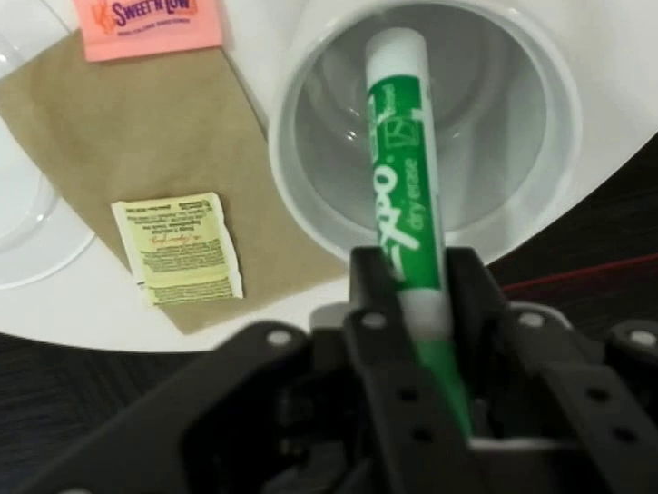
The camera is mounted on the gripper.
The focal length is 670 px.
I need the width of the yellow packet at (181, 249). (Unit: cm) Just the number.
5.6
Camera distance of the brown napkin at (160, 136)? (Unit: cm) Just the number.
31.2
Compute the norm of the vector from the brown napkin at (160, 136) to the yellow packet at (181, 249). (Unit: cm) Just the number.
6.2
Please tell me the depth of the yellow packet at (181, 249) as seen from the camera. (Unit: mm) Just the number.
341
